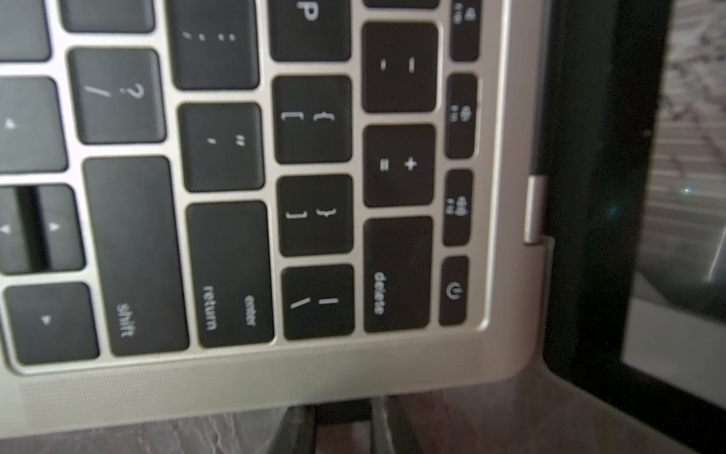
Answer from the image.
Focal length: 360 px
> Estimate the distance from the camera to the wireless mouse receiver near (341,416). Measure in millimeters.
92 millimetres
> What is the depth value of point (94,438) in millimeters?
89 millimetres
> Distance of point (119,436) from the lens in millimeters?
90 millimetres
